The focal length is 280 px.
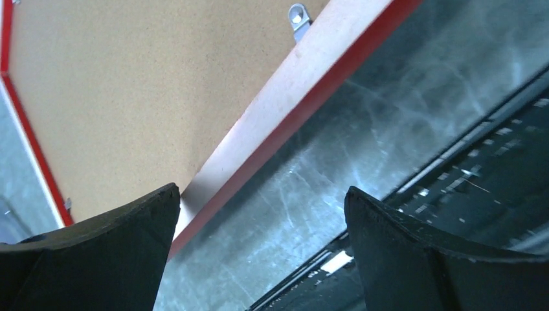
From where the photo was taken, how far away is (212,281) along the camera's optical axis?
1.028ft

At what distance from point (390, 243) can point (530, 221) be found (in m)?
0.14

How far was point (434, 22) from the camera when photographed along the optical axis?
0.541ft

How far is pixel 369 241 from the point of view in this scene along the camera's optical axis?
0.11 m

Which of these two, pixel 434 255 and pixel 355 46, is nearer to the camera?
pixel 434 255

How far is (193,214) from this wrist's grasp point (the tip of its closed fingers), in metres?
0.04

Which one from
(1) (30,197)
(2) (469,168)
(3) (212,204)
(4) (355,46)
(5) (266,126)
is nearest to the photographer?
(4) (355,46)

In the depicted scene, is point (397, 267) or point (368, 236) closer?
point (397, 267)

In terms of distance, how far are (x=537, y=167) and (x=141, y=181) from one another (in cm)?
27.4

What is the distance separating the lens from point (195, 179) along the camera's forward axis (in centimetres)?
14.4

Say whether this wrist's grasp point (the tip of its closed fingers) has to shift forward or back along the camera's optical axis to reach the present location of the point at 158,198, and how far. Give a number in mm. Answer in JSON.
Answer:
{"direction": "back", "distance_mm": 29}

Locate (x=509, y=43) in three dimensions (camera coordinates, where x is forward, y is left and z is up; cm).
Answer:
(15.3, -13.1, 6.3)

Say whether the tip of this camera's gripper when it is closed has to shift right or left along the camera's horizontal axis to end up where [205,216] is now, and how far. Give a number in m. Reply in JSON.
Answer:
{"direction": "left", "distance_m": 0.032}

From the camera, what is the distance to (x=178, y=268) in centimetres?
33.3

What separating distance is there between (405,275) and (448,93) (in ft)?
0.45

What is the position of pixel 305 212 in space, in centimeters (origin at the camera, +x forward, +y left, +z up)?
(23.8, -2.7, -4.7)

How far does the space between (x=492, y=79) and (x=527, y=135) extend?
38 millimetres

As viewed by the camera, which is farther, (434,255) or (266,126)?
(266,126)

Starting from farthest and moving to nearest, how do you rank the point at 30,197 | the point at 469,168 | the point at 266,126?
the point at 30,197 → the point at 469,168 → the point at 266,126

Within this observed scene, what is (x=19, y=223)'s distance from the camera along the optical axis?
483 mm

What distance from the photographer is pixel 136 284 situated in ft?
0.33

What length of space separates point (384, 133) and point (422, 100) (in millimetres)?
31

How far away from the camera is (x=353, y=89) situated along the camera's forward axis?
7.67 inches

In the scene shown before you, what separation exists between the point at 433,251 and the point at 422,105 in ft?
0.45

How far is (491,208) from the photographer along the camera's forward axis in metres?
0.18

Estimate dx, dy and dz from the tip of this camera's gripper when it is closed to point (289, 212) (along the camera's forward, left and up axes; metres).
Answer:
(0.095, -0.020, -0.031)

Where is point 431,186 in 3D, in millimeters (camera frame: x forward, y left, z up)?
(190, -108, -20)
